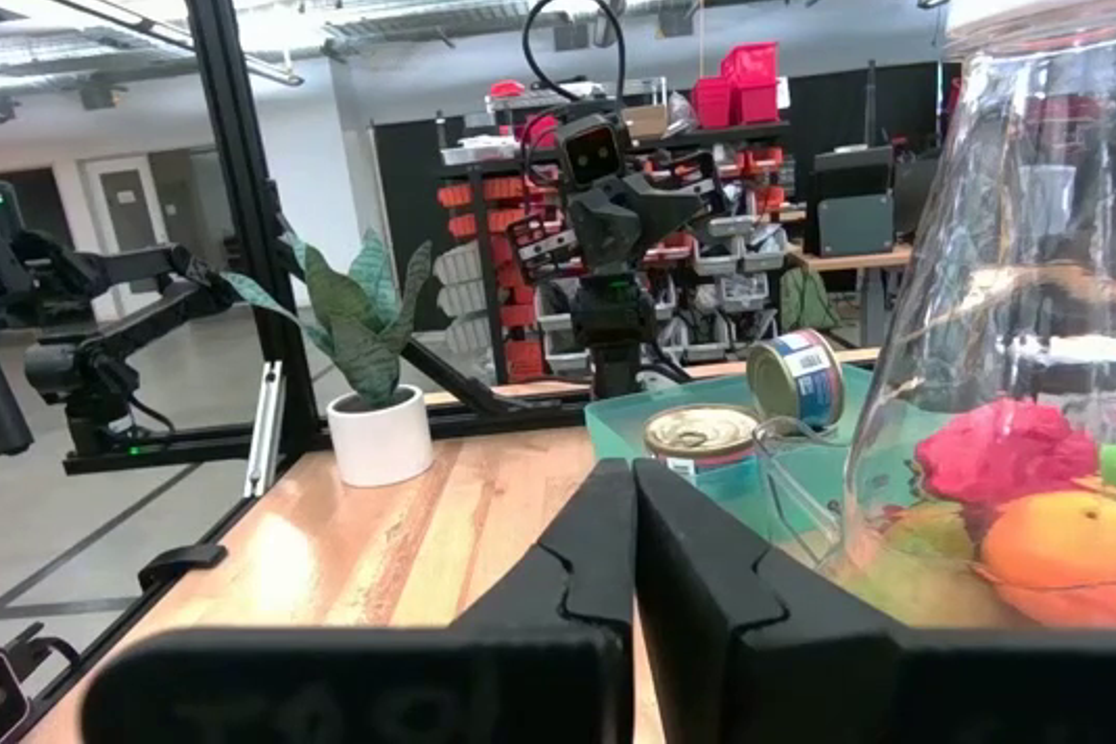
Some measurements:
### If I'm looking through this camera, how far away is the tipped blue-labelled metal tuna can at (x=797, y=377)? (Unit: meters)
0.497 m

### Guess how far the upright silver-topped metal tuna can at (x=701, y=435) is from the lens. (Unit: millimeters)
464 mm

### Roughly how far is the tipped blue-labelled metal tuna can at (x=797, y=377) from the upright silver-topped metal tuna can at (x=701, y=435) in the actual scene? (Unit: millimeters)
94 mm

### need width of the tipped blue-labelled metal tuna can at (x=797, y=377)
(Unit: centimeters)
7.2 cm

